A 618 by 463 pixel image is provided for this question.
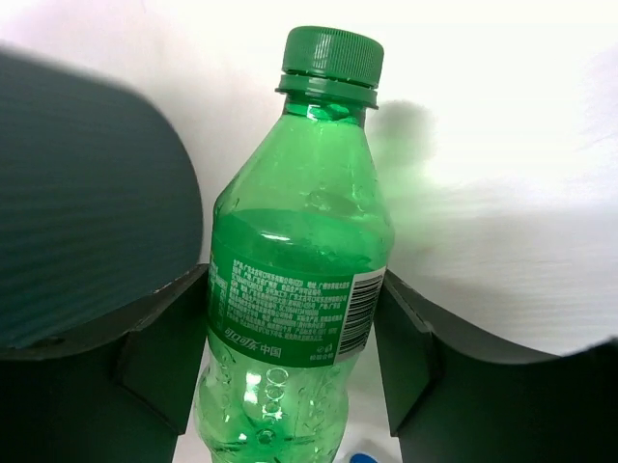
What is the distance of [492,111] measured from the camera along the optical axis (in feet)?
0.50

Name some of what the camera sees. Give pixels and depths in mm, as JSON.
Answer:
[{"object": "green bottle", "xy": [299, 281], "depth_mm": 102}]

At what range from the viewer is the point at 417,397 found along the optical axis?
9.0 centimetres

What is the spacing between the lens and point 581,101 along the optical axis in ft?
0.46

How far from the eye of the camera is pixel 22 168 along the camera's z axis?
0.13 m

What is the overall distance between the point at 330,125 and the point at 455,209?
0.278 feet

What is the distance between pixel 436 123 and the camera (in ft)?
0.53

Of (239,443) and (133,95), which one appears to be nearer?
(239,443)

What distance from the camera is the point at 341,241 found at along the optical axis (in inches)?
4.04

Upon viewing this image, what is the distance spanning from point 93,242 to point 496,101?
172 mm

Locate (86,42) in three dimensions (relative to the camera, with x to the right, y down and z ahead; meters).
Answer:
(-0.140, -0.122, 0.235)

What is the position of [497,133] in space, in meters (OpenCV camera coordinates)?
(0.077, -0.043, 0.154)

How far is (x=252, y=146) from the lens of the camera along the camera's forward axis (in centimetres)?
20.0

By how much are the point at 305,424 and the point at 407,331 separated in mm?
53

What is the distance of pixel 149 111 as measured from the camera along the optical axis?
203 millimetres

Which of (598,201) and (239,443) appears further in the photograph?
(598,201)

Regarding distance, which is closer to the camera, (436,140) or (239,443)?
(239,443)

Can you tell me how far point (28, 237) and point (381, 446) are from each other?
0.19 metres
